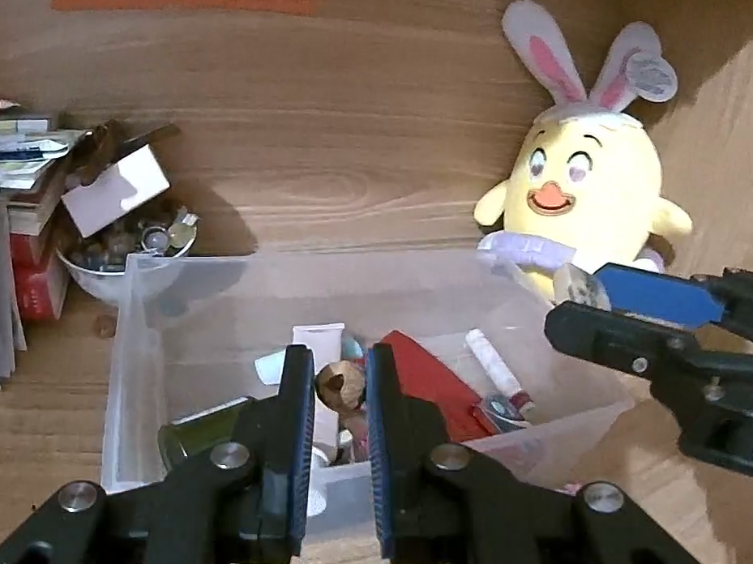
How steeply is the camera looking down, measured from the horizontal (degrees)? about 34 degrees
